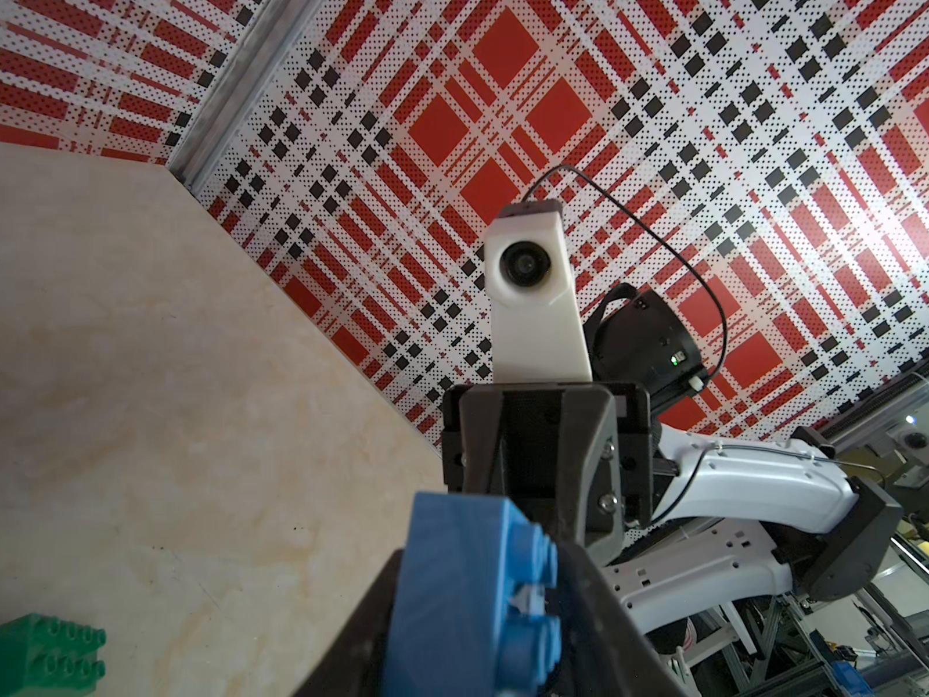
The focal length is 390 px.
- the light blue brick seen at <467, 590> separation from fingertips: 3.0 cm
